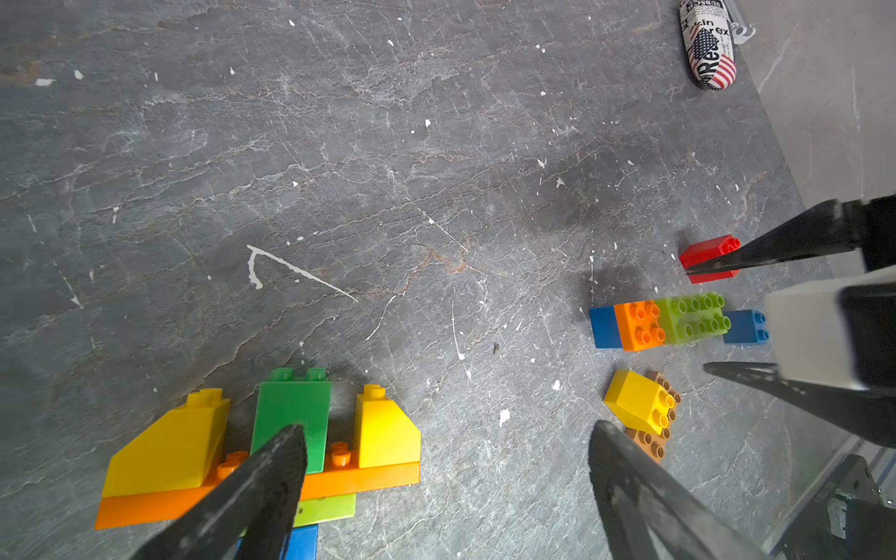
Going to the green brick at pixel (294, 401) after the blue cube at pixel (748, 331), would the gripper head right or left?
left
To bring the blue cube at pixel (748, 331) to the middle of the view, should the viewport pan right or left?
right
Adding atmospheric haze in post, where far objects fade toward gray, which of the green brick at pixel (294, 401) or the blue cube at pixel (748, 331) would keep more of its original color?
the green brick
